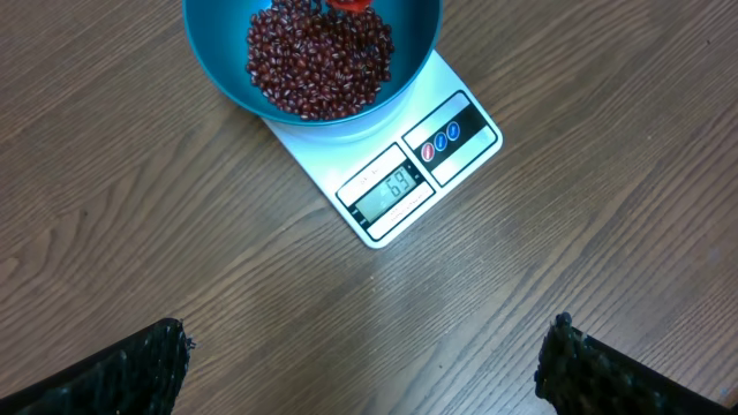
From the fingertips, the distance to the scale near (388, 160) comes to 23.2cm.
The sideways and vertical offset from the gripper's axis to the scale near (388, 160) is 1.5cm right and 3.0cm down.
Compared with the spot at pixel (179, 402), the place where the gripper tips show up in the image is higher.
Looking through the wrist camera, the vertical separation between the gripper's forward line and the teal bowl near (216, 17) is 7.8cm up.
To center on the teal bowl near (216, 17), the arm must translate left.
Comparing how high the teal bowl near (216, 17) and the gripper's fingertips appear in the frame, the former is higher.
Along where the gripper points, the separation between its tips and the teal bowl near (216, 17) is 22.4cm.
